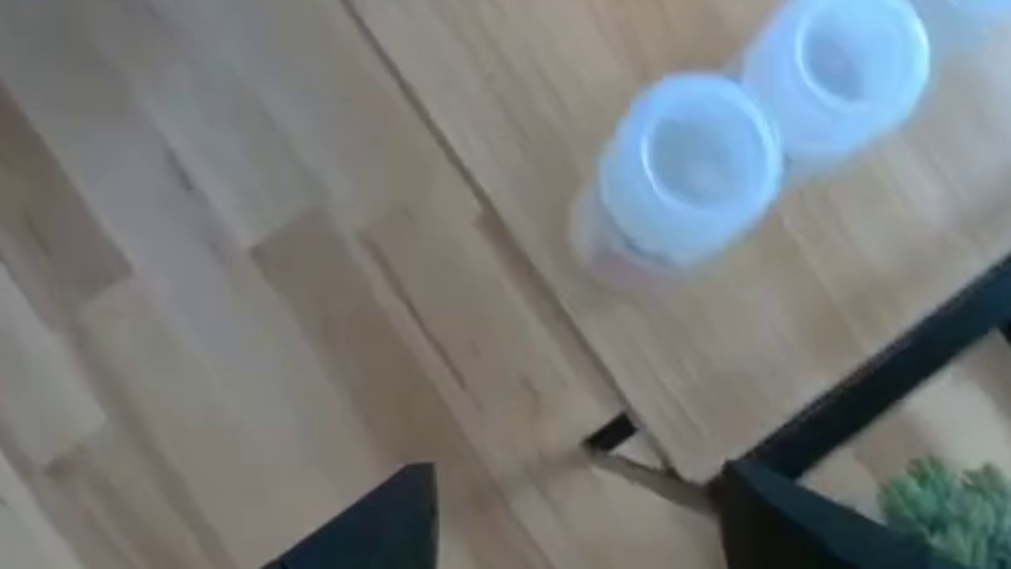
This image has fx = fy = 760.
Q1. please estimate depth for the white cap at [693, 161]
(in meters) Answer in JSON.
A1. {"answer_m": 0.148}

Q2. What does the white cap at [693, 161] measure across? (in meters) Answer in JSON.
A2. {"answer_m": 0.035}

